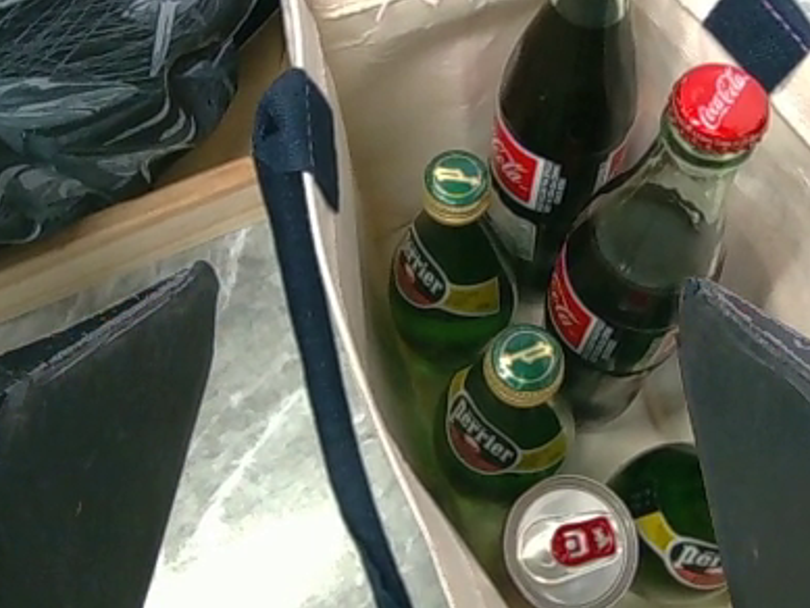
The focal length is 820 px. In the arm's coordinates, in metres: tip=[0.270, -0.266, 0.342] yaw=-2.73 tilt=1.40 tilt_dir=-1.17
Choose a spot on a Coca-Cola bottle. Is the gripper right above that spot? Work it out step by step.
Coca-Cola bottle: pixel (650, 234)
Where the gripper would land: (425, 536)
Offset right in the picture ≈ 0.071 m
Offset up in the picture ≈ 0.070 m
Picture right, in the arm's axes = (cos(yaw), sin(yaw)) = (cos(-2.73), sin(-2.73)) = (-0.916, -0.400)
Picture up, in the arm's axes = (-sin(yaw), cos(yaw)) = (0.400, -0.916)
Move = offset right × picture right + offset up × picture up = 0.071 × (-0.916, -0.400) + 0.070 × (0.400, -0.916) = (-0.037, -0.093) m
Target = tip + move = (0.270, -0.266) + (-0.037, -0.093) = (0.233, -0.359) m
Length of the move = √((-0.037)² + (-0.093)²) = 0.100 m
Lined up (within 0.02 m)? 0.100 ≥ 0.02, so no
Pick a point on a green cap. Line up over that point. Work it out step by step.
Green cap: pixel (525, 359)
Where the gripper would land: (425, 536)
Offset right in the picture ≈ 0.032 m
Offset up in the picture ≈ 0.035 m
Picture right, in the arm's axes = (cos(yaw), sin(yaw)) = (cos(-2.73), sin(-2.73)) = (-0.916, -0.400)
Picture up, in the arm's axes = (-sin(yaw), cos(yaw)) = (0.400, -0.916)
Move = offset right × picture right + offset up × picture up = 0.032 × (-0.916, -0.400) + 0.035 × (0.400, -0.916) = (-0.015, -0.045) m
Target = tip + move = (0.270, -0.266) + (-0.015, -0.045) = (0.255, -0.311) m
Length of the move = √((-0.015)² + (-0.045)²) = 0.047 m
Lined up before moving (within 0.02 m)? 0.047 ≥ 0.02, so no
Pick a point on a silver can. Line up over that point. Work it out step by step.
Silver can: pixel (571, 540)
Where the gripper would land: (425, 536)
Offset right in the picture ≈ 0.055 m
Offset up in the picture ≈ -0.016 m
Picture right, in the arm's axes = (cos(yaw), sin(yaw)) = (cos(-2.73), sin(-2.73)) = (-0.916, -0.400)
Picture up, in the arm's axes = (-sin(yaw), cos(yaw)) = (0.400, -0.916)
Move = offset right × picture right + offset up × picture up = 0.055 × (-0.916, -0.400) + (-0.016) × (0.400, -0.916) = (-0.057, -0.007) m
Target = tip + move = (0.270, -0.266) + (-0.057, -0.007) = (0.213, -0.273) m
Length of the move = √((-0.057)² + (-0.007)²) = 0.057 m
Lined up before moving (within 0.02 m)? 0.057 ≥ 0.02, so no
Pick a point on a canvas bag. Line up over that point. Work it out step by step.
Canvas bag: pixel (409, 15)
Where the gripper would land: (425, 536)
Offset right in the picture ≈ -0.017 m
Offset up in the picture ≈ 0.159 m
Picture right, in the arm's axes = (cos(yaw), sin(yaw)) = (cos(-2.73), sin(-2.73)) = (-0.916, -0.400)
Picture up, in the arm's axes = (-sin(yaw), cos(yaw)) = (0.400, -0.916)
Move = offset right × picture right + offset up × picture up = -0.017 × (-0.916, -0.400) + 0.159 × (0.400, -0.916) = (0.079, -0.139) m
Target = tip + move = (0.270, -0.266) + (0.079, -0.139) = (0.349, -0.405) m
Length of the move = √(0.079² + (-0.139)²) = 0.160 m
Lined up before moving (within 0.02 m)? 0.160 ≥ 0.02, so no
